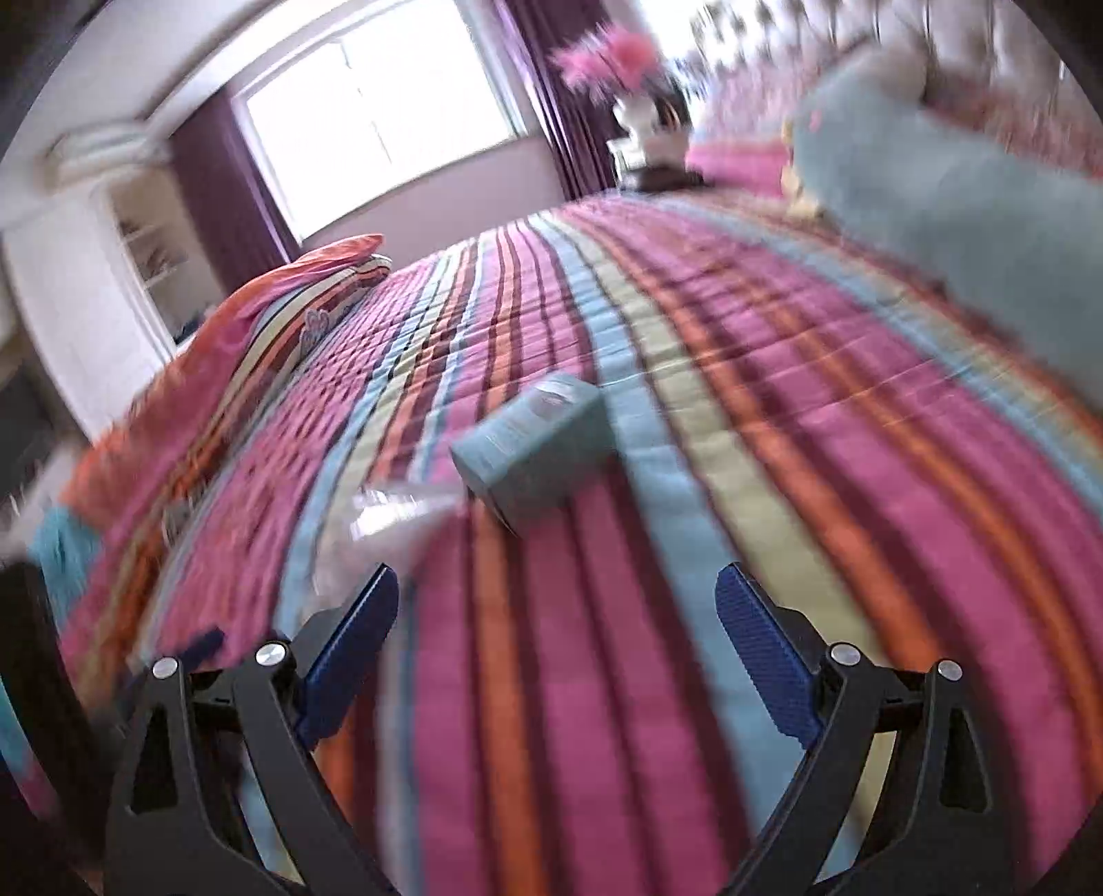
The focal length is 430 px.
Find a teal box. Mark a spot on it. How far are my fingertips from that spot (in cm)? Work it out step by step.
Where the fingertips would meet: at (565, 573), depth: about 12.9 cm
Teal box: at (542, 443), depth: about 21.4 cm
Ahead = object depth - fingertip depth = 21.4 - 12.9 = 8.5 cm
Right of the fingertips: about -1.1 cm
Down from the fingertips: about -4.3 cm
Distance = sqrt(ahead^2 + right^2 + down^2) = sqrt(8.5^2 + (-1.1)^2 + (-4.3)^2) = 9.6 cm
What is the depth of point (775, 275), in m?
0.378
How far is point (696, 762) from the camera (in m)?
0.120
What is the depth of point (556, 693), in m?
0.160
